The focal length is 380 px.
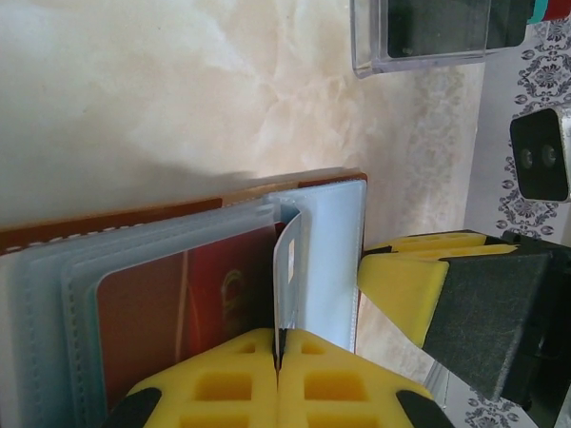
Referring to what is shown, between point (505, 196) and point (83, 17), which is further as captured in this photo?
point (505, 196)

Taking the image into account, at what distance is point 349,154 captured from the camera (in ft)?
0.536

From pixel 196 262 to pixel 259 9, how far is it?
6.9 centimetres

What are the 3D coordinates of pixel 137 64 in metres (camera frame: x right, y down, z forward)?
(-0.029, -0.029, 0.072)

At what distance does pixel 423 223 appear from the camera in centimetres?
30.4

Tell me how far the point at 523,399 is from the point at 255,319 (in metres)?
0.118

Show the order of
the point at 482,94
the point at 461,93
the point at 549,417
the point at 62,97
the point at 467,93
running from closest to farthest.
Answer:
1. the point at 62,97
2. the point at 549,417
3. the point at 461,93
4. the point at 467,93
5. the point at 482,94

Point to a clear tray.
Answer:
[365,39]

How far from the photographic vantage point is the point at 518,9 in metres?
0.145

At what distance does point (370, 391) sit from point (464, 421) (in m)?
0.703

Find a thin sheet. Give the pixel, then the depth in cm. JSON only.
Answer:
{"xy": [286, 267], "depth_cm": 10.8}

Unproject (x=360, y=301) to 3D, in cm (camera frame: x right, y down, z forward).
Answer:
(3.8, 4.5, 19.3)

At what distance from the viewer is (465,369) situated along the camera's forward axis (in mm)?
143

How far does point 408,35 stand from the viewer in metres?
0.158

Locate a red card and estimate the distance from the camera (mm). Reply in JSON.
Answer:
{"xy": [191, 310], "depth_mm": 80}

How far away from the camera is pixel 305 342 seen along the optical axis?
0.082m

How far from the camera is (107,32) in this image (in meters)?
0.066

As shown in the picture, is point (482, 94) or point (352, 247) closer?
point (352, 247)

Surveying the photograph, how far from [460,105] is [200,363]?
14.88 inches

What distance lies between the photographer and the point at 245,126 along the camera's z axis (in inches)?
4.00
